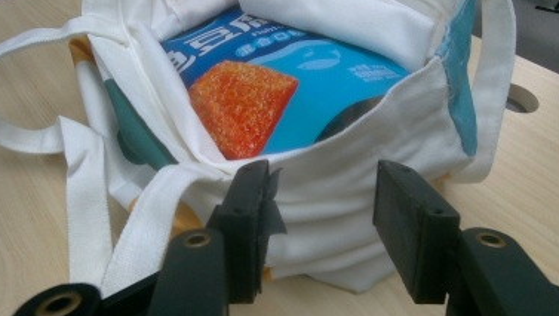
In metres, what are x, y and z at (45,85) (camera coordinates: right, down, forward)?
(-0.236, -0.073, 0.333)

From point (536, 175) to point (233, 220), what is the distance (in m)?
0.305

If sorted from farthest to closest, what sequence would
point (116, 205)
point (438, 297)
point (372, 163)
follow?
point (116, 205)
point (372, 163)
point (438, 297)

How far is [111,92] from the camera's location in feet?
0.675

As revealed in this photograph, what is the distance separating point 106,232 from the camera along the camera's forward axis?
0.197 meters

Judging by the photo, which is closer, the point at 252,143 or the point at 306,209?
the point at 306,209

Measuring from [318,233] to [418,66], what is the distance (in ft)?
0.467

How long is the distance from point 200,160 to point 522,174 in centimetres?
27.2

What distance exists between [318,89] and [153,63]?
0.365 feet

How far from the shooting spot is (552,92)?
33.8 cm

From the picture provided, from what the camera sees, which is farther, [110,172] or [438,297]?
[110,172]

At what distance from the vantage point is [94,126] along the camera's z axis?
0.736 ft

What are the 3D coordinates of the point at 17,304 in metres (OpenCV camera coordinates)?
(-0.163, 0.092, 0.204)

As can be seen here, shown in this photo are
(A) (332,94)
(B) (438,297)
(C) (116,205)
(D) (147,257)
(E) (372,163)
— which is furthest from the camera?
(C) (116,205)

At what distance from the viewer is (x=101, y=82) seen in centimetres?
24.1

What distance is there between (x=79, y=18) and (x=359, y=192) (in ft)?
0.768

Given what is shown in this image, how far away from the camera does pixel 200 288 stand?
0.056m

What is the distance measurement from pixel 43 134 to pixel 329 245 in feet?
0.781

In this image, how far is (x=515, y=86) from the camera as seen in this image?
1.143ft

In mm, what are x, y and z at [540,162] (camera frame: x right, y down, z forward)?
(235, 4, 278)

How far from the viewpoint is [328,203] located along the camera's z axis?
156 mm

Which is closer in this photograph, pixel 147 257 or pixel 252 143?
pixel 147 257

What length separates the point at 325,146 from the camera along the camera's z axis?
0.436 feet
